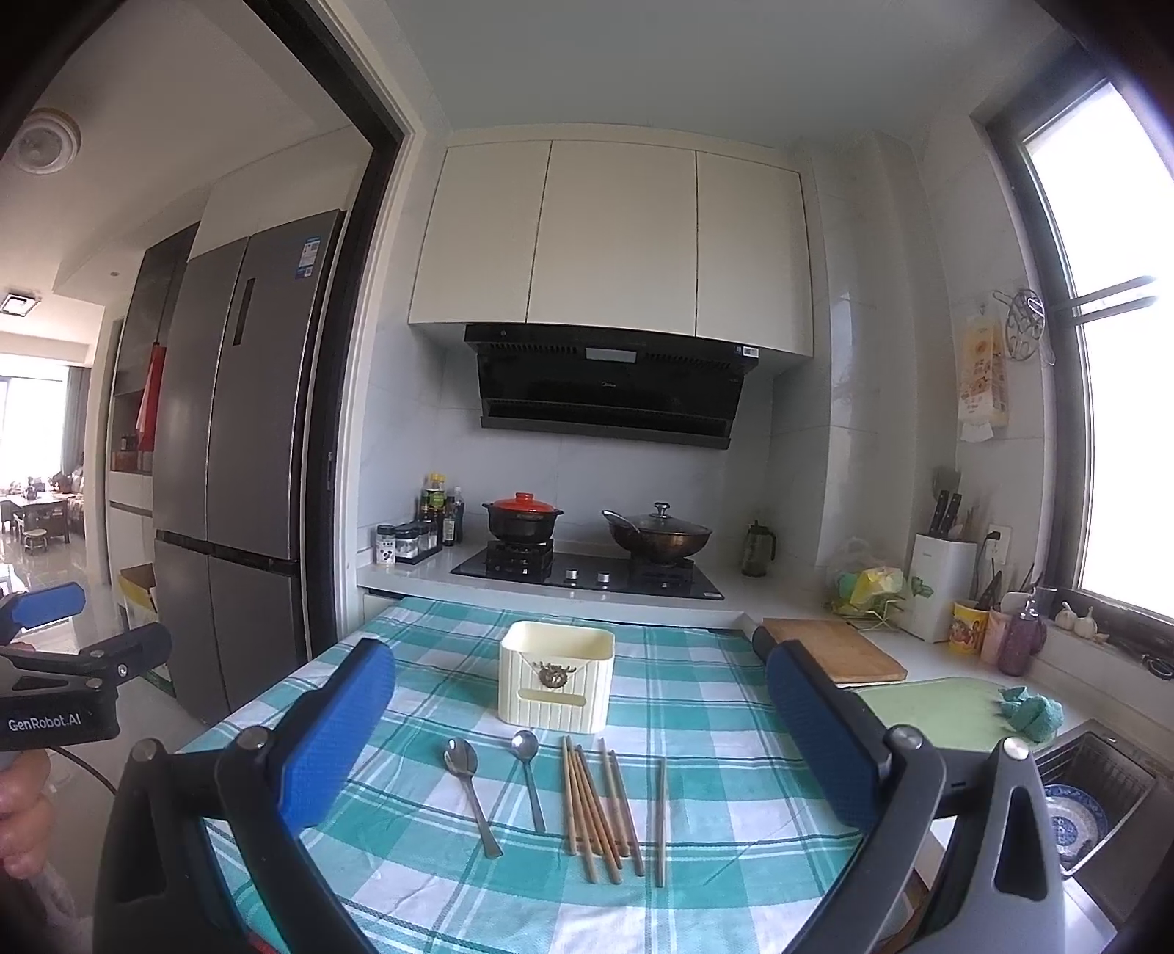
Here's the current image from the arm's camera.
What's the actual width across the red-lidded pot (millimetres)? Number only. 201
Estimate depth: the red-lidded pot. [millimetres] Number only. 1311
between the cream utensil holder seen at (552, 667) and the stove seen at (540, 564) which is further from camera stove
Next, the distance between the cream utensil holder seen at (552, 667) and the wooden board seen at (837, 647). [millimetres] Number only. 568
